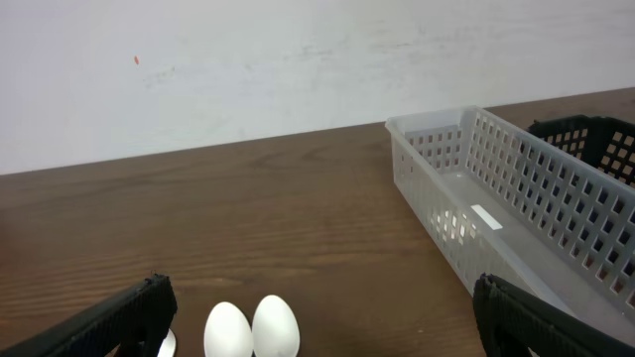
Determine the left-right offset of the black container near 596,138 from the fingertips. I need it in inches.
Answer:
12.9 in right
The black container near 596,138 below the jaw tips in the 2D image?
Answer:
no
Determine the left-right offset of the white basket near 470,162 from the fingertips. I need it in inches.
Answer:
7.7 in right
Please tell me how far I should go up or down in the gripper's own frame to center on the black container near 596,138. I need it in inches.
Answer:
2.0 in down
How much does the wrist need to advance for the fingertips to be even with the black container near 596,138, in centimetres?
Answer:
29.3 cm
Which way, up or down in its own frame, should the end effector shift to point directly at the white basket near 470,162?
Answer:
down
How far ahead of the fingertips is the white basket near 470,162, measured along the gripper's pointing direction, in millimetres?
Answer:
324 mm
